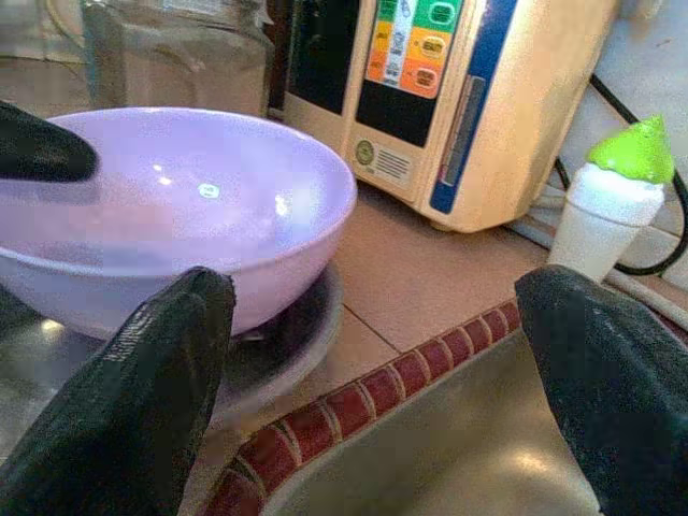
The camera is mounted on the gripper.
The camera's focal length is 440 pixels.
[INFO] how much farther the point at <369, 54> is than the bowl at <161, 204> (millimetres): 94
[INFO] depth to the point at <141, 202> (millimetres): 209
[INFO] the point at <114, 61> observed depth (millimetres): 301
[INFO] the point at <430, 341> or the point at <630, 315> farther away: point at <430, 341>
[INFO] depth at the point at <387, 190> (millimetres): 319
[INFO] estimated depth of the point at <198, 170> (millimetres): 225
